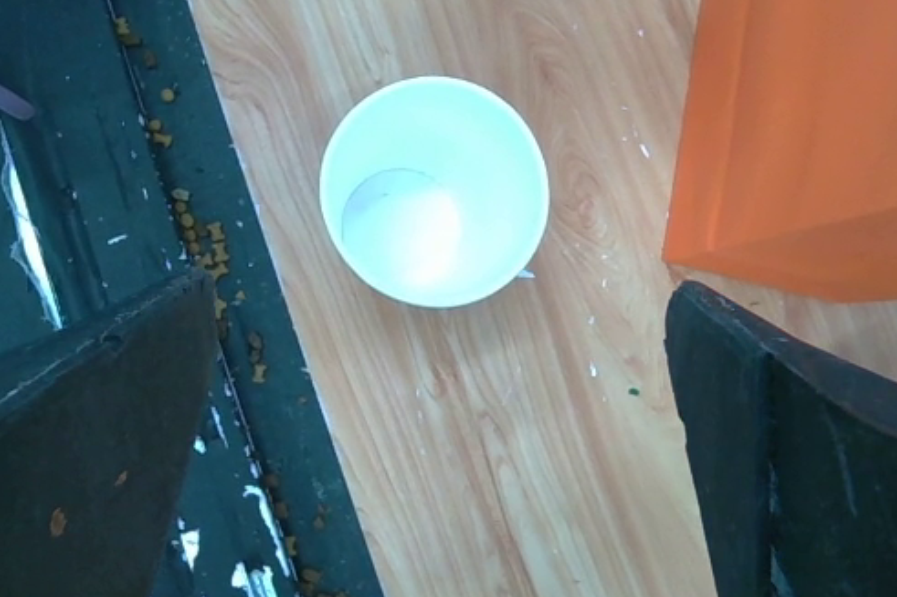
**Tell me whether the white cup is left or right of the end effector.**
Looks like left.

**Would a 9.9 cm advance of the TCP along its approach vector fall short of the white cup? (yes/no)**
Yes

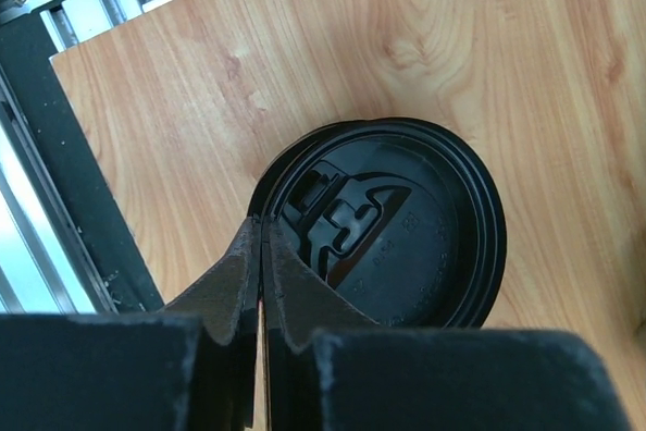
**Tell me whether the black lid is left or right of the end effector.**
Looks like right.

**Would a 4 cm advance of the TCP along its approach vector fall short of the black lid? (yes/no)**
No

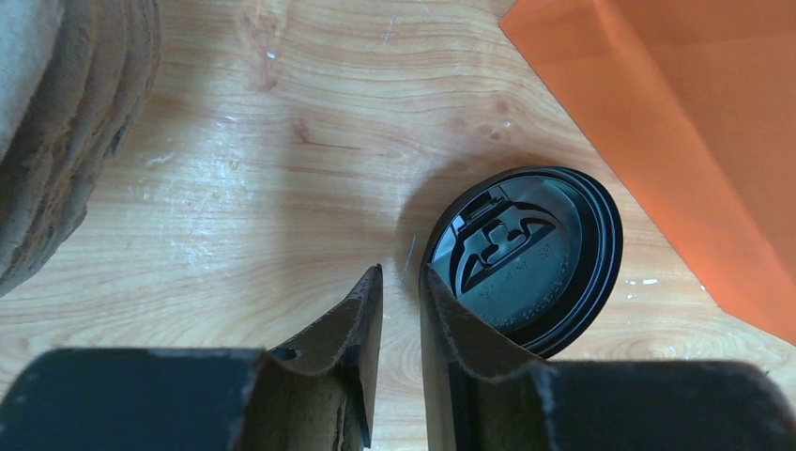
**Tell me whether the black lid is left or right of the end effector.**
Looks like right.

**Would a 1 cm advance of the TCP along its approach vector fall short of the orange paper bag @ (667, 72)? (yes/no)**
Yes

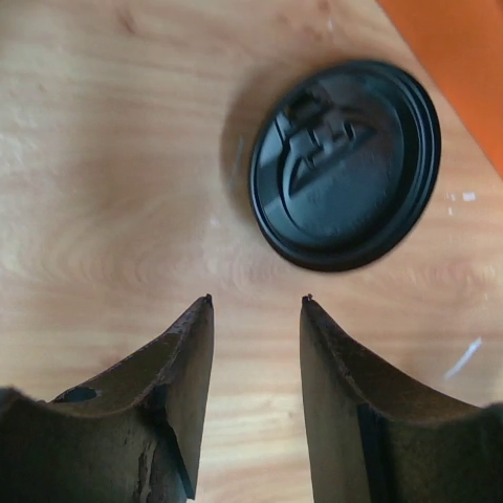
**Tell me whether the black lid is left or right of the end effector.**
Looks like right.

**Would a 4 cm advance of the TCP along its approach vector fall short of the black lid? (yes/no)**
Yes

